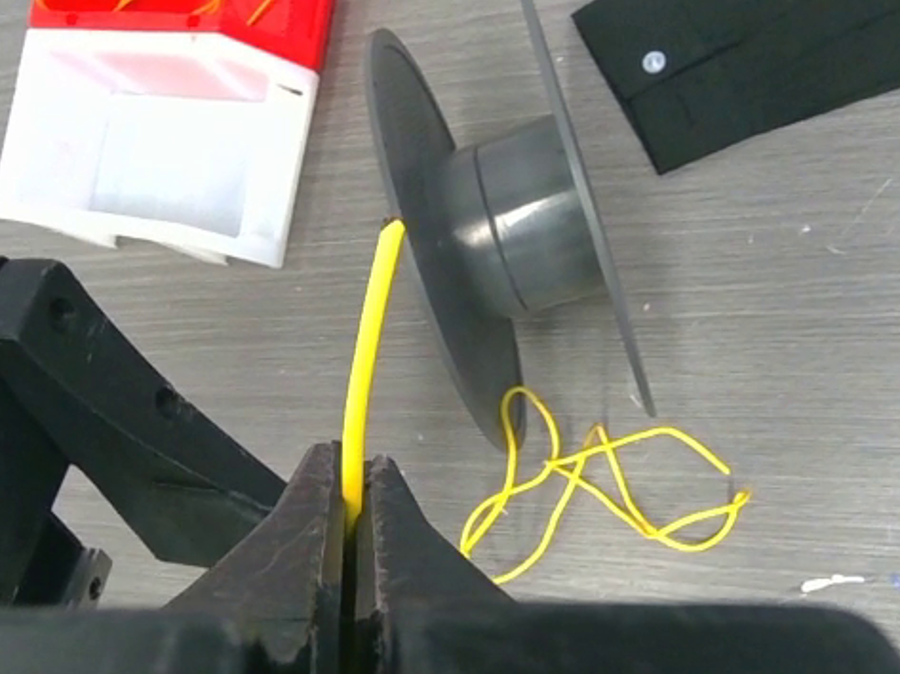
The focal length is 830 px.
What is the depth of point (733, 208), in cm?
43.7
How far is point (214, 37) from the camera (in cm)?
46.7
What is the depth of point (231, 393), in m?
0.533
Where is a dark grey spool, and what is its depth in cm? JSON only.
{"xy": [507, 219], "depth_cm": 33.6}
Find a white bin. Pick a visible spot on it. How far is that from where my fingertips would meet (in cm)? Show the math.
Where the fingertips would meet: at (353, 472), depth ~ 14.9 cm
White bin: at (145, 153), depth ~ 56.8 cm
Ahead = object depth - fingertip depth = 56.8 - 14.9 = 41.9 cm
Right of the fingertips ~ -15.2 cm
Down from the fingertips ~ -16.9 cm
Straight-line distance = sqrt(ahead**2 + right**2 + down**2) = sqrt(41.9**2 + (-15.2)**2 + (-16.9)**2) = 47.7 cm
